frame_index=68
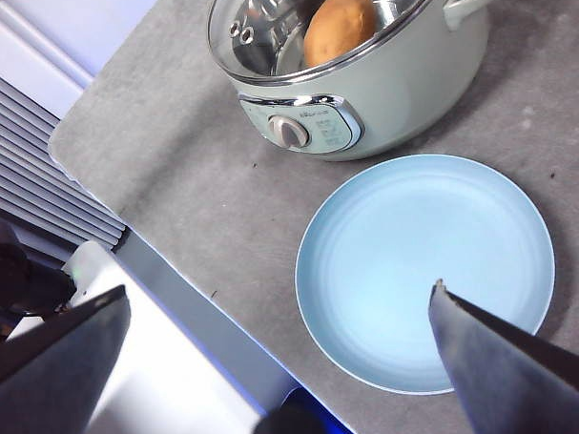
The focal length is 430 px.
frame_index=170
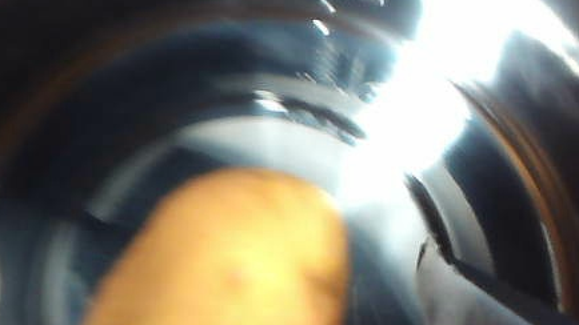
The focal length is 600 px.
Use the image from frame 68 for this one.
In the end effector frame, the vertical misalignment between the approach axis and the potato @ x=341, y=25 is 9 centimetres up.
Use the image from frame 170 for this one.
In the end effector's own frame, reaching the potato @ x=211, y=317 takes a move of 0 centimetres right, 1 centimetre down and 1 centimetre back.
